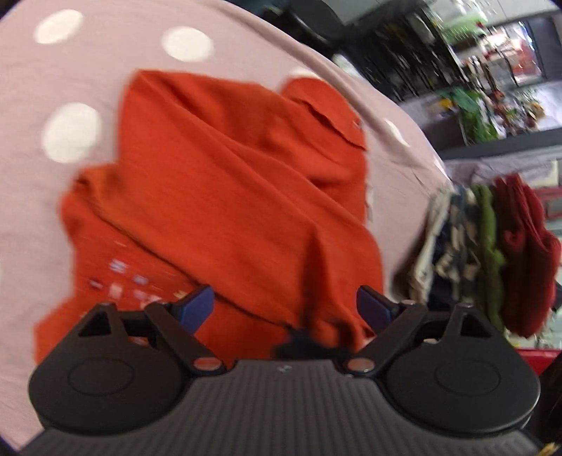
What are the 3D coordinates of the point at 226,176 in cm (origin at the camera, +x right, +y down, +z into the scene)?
(-5.5, -5.0, 24.2)

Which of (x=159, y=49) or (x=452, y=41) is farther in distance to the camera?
(x=452, y=41)

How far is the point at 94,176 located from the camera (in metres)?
0.18

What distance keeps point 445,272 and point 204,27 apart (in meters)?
0.49

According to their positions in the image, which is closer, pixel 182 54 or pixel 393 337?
pixel 393 337

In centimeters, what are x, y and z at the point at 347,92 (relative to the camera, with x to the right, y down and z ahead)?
(10.0, -21.4, 36.1)

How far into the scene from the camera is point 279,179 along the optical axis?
26.3 centimetres

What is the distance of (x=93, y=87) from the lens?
18.6cm

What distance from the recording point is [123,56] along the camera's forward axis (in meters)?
0.20

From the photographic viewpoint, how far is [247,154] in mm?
252

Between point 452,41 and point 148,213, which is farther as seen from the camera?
point 452,41

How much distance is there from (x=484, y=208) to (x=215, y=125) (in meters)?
0.42

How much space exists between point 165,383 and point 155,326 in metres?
0.03

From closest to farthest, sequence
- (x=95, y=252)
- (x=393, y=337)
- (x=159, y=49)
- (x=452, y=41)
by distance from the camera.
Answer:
(x=393, y=337)
(x=95, y=252)
(x=159, y=49)
(x=452, y=41)

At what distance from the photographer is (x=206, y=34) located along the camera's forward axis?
261 millimetres

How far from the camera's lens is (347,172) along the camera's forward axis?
317 millimetres

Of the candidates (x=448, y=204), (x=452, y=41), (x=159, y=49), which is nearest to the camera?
(x=159, y=49)

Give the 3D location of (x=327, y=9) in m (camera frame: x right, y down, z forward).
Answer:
(0.186, -0.942, 0.807)

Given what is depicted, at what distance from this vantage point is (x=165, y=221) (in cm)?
21.3

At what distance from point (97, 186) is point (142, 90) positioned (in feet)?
0.35

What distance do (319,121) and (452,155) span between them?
215.8cm

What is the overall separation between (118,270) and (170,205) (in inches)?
2.99

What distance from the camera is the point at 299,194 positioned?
0.27 m
